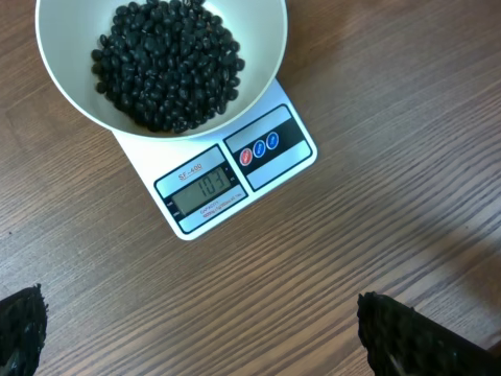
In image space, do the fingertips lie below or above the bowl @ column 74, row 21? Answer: below
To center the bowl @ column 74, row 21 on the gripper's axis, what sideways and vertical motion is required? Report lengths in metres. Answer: left by 0.103 metres and up by 0.074 metres
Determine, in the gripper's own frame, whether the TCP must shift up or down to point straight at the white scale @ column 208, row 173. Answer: down
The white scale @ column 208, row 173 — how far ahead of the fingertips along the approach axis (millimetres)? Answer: 209 millimetres
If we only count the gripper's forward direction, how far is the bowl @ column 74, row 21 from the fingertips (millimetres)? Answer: 214 millimetres
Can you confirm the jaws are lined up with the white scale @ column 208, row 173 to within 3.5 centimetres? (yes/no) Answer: no
